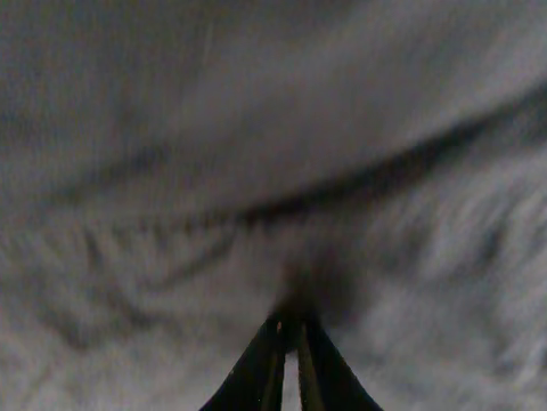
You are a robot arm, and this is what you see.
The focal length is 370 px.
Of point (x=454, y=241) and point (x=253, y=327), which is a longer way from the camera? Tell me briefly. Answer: Point (x=253, y=327).
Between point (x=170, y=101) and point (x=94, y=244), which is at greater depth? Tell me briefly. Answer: Point (x=94, y=244) is further.
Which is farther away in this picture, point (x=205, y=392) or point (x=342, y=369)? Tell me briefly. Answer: Point (x=205, y=392) is the farther one.
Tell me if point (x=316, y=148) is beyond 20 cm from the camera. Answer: Nope
